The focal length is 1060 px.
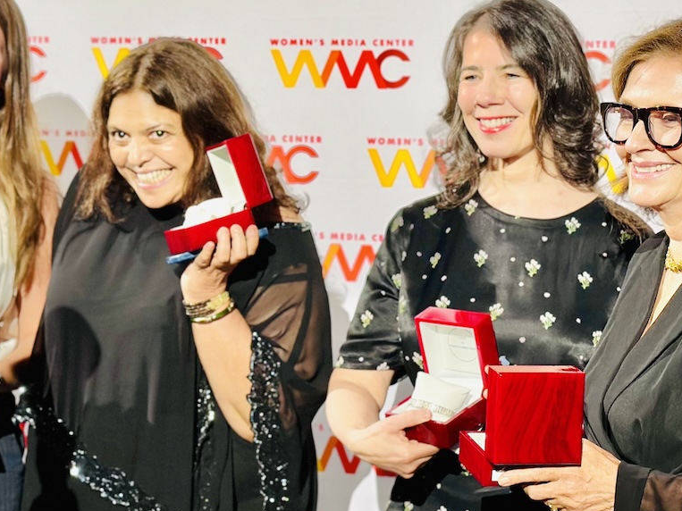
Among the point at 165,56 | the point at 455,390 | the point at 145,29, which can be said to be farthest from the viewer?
the point at 145,29

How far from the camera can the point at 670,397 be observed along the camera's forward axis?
1763 mm

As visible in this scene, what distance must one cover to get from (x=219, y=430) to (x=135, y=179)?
0.66 metres

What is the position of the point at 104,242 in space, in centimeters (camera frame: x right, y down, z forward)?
(-60, -3, 267)

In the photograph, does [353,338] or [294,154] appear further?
[294,154]

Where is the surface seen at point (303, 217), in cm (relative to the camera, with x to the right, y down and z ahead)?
(-11, -11, 308)

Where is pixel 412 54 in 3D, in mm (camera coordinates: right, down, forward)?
(202, -569, 3036)

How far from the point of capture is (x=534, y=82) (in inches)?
95.0

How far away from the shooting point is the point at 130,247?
265 cm

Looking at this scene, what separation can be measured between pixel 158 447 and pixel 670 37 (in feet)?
4.91

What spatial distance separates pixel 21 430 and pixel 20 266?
453 mm

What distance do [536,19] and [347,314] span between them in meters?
1.11

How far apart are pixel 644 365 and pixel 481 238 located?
69 cm

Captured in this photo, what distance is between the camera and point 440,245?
249cm

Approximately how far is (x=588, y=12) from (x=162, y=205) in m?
1.27

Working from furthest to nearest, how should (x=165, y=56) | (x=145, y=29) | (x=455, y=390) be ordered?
(x=145, y=29)
(x=165, y=56)
(x=455, y=390)

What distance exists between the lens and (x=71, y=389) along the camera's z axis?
264cm

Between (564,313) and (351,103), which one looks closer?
(564,313)

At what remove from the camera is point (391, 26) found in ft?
9.95

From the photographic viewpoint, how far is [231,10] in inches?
122

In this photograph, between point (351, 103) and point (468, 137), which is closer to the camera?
point (468, 137)

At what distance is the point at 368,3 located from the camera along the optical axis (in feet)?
9.96

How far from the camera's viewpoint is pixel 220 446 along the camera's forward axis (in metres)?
2.60
